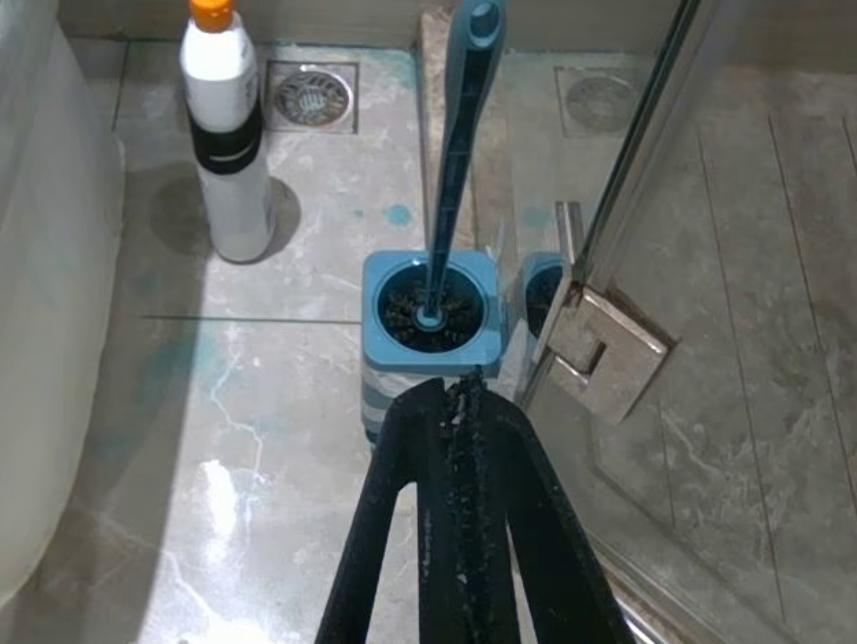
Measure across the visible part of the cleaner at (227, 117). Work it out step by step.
Real size ≈ 5.6 cm
Edges: (191, 123), (261, 113)
Size in pixels = √((261 − 191)² + (123 − 113)²) = 71 px
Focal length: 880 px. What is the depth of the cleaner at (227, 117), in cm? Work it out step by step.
Distance = focal length × real size ÷ size in pixels = 880 × 5.6 ÷ 71 = 69.4 cm
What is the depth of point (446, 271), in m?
0.64
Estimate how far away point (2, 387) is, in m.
0.62
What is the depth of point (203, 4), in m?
0.62
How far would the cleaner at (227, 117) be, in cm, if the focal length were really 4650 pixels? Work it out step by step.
Distance = focal length × real size ÷ size in pixels = 4650 × 5.6 ÷ 71 = 366.8 cm
